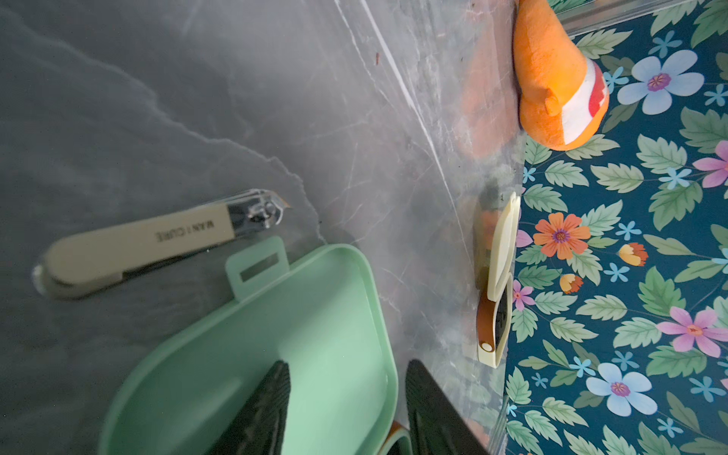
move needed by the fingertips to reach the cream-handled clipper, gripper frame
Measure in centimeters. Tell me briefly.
It needs 6 centimeters left, 5 centimeters up and 1 centimeter back.
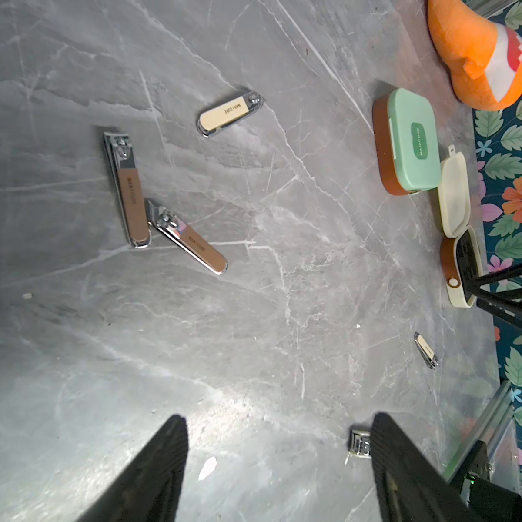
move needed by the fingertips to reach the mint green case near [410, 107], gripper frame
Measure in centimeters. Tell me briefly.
It needs 15 centimeters right, 9 centimeters up and 32 centimeters forward.
